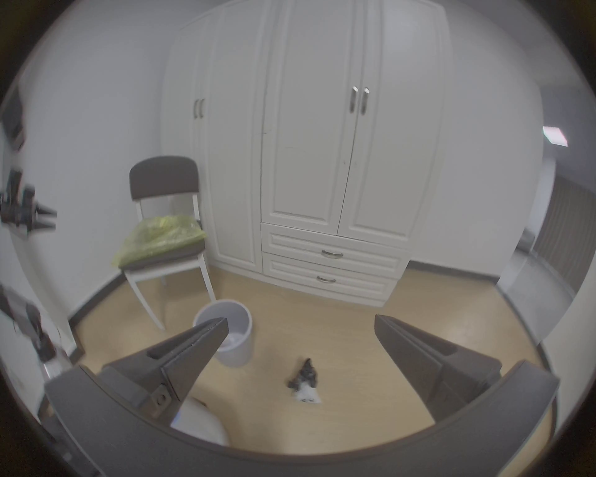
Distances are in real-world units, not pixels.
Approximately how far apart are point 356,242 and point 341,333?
48.4cm

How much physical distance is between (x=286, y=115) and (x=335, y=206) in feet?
1.487

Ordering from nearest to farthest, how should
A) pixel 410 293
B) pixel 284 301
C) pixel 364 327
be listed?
pixel 364 327
pixel 284 301
pixel 410 293

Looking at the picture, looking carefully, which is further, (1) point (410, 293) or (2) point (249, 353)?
(1) point (410, 293)

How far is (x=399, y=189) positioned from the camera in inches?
23.62

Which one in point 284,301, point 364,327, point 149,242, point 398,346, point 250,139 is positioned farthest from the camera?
point 284,301

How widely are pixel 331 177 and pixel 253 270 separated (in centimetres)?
74.4

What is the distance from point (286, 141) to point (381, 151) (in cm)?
39.8

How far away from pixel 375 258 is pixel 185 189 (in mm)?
1069

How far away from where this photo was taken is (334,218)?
73.9 centimetres

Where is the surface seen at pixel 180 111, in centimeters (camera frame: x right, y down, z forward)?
(-68.7, -74.2, 65.2)

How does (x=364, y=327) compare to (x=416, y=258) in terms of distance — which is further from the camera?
(x=416, y=258)

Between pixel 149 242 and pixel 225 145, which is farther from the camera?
pixel 225 145

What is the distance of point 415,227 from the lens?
2.125ft

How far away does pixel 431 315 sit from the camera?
0.840m

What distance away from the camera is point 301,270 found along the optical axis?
927 millimetres

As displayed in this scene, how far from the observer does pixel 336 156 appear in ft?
2.016

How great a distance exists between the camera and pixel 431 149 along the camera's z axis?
487mm

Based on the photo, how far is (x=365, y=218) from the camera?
0.699 m

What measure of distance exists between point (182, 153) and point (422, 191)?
4.230ft

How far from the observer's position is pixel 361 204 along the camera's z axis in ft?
2.220

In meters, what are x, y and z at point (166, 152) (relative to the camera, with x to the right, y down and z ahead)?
(-0.870, -0.572, 0.796)

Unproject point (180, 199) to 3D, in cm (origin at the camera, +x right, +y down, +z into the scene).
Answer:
(-80.1, -27.0, 93.0)
